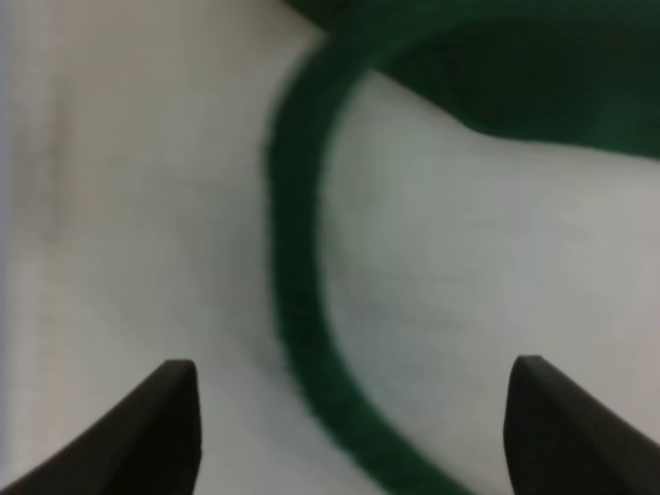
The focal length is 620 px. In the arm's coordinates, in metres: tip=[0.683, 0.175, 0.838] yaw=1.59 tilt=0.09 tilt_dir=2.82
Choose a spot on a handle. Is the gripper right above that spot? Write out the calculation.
Handle: at (300, 259)
Going straight down, the gripper lands at: (334, 241)
Offset right in the picture ≈ -0.012 m
Offset up in the picture ≈ -0.008 m
Picture right, in the arm's axes = (cos(yaw), sin(yaw)) = (cos(1.59), sin(1.59)) = (-0.019, 1.000)
Picture up, in the arm's axes = (-sin(yaw), cos(yaw)) = (-1.000, -0.019)
Move = offset right × picture right + offset up × picture up = -0.012 × (-0.019, 1.000) + (-0.008) × (-1.000, -0.019) = (0.008, -0.012) m
Goal = tip + move = (0.683, 0.175) + (0.008, -0.012) = (0.691, 0.163) m
Length of the move = √(0.008² + (-0.012)²) = 0.014 m
Lined up (within 0.02 m)? 0.014 < 0.02, so yes
